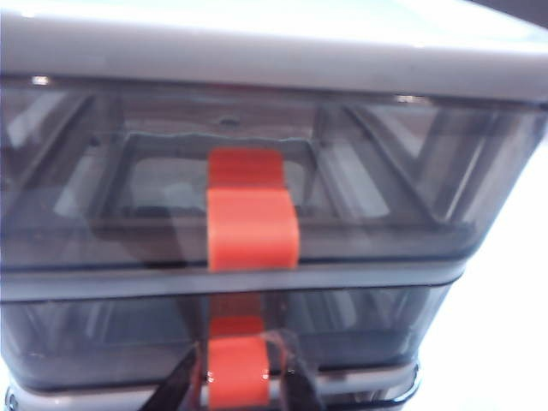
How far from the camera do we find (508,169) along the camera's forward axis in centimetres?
8.8

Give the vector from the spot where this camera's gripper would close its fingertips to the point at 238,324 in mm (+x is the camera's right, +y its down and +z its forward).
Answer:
(-2, -6, 11)

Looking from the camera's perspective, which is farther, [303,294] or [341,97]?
[303,294]

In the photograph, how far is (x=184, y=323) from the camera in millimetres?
103

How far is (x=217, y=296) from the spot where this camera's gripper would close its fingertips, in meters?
0.017

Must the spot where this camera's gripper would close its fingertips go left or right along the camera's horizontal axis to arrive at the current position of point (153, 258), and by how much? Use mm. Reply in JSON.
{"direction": "left", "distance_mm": 18}

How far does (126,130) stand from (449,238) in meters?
0.078

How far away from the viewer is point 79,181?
0.238 ft

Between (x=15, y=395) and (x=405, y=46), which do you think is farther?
(x=15, y=395)

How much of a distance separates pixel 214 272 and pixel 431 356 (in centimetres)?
16.0

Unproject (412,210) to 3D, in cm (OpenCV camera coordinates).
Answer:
(3.1, 0.1, 9.1)

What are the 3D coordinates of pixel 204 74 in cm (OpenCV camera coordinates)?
(-1.3, -2.2, 6.5)

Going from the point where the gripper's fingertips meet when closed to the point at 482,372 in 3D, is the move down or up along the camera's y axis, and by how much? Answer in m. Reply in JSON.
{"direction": "down", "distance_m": 0.046}

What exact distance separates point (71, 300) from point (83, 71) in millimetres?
52

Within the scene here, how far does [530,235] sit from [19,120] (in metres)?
0.337

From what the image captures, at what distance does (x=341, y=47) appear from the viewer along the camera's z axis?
6.6cm

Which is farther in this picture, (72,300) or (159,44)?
(72,300)

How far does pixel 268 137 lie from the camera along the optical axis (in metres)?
0.074

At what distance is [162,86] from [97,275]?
0.147ft

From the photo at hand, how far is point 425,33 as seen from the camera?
0.070 meters

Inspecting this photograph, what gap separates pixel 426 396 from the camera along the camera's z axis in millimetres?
184

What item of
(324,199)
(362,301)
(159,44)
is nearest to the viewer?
(159,44)

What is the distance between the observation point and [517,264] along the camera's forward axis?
27.2cm

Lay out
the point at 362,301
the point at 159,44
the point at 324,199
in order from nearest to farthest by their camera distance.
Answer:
1. the point at 159,44
2. the point at 324,199
3. the point at 362,301

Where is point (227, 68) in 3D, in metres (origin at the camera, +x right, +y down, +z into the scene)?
(-0.009, -0.023, 0.065)

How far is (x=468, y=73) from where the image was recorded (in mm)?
71
